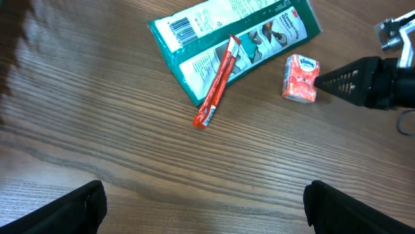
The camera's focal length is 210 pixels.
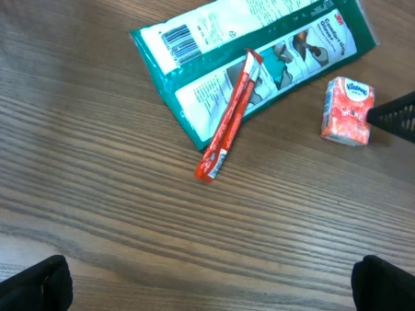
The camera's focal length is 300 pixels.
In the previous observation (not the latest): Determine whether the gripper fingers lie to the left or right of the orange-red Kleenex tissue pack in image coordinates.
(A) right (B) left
B
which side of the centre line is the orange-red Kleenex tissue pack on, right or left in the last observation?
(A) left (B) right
B
